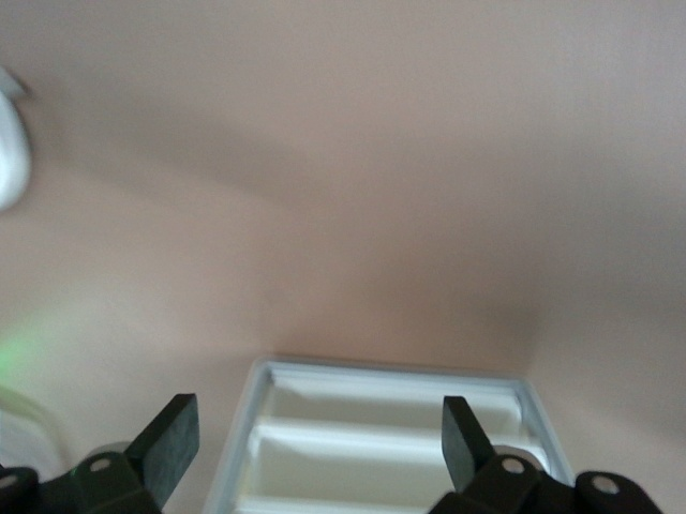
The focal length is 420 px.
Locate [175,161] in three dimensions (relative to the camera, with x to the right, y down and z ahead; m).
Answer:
(-0.141, -0.083, 0.342)

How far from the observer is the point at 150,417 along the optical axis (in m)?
0.513

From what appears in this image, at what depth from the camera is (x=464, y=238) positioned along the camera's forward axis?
35.7 cm

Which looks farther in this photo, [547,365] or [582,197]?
[547,365]

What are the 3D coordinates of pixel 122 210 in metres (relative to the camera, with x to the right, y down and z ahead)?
(-0.200, -0.046, 0.369)

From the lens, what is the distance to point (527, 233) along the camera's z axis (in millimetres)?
350

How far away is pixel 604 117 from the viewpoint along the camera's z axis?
0.981 feet

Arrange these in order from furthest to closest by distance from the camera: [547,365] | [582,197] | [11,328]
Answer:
[11,328] → [547,365] → [582,197]

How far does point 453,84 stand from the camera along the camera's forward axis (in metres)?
0.296

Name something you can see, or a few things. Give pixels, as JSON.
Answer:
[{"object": "cabinet", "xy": [386, 429]}]

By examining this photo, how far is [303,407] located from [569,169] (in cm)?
32.2

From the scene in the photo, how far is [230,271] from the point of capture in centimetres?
39.3

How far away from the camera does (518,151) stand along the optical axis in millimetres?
317

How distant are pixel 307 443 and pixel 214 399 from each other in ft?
0.551

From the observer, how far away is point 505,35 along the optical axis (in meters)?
0.278

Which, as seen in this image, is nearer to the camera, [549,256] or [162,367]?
[549,256]

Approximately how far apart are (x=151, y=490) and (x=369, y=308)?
0.297 metres

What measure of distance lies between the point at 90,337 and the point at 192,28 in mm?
342
